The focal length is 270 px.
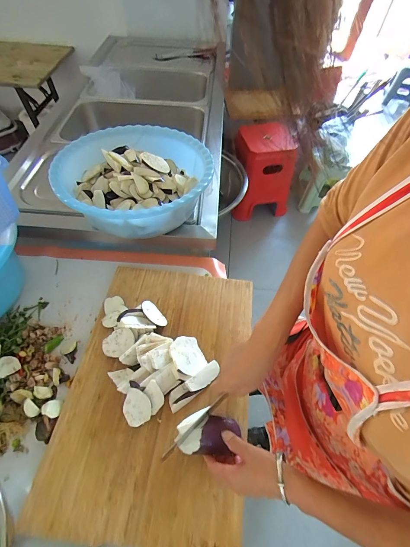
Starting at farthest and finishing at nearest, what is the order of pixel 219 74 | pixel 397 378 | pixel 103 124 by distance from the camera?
pixel 219 74
pixel 103 124
pixel 397 378

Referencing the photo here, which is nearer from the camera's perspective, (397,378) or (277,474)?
(397,378)

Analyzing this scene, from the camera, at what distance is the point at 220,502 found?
1.366ft

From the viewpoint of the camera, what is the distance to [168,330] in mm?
577

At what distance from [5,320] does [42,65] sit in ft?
4.05

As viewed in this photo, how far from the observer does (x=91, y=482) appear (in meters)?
0.42

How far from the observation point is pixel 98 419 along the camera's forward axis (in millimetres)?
477

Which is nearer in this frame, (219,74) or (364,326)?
(364,326)

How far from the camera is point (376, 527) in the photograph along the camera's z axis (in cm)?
28.5

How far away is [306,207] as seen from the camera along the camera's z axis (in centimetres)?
177.7

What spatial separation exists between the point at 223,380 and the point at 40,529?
13.23 inches

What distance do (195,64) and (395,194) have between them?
1294 mm

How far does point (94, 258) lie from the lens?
0.70m

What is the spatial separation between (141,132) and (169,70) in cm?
67.4

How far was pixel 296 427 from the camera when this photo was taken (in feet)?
1.75

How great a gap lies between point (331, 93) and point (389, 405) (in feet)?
8.12

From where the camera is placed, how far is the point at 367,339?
23.4 centimetres

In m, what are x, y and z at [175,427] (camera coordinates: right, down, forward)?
(-0.051, 0.269, 0.478)

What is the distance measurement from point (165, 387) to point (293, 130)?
5.238ft

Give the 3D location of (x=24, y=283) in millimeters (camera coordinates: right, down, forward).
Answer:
(-424, 23, 645)

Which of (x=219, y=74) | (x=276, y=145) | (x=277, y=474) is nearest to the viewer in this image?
(x=277, y=474)

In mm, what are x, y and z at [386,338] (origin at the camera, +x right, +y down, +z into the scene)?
(144, 52, 217)

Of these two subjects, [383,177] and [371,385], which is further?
[383,177]
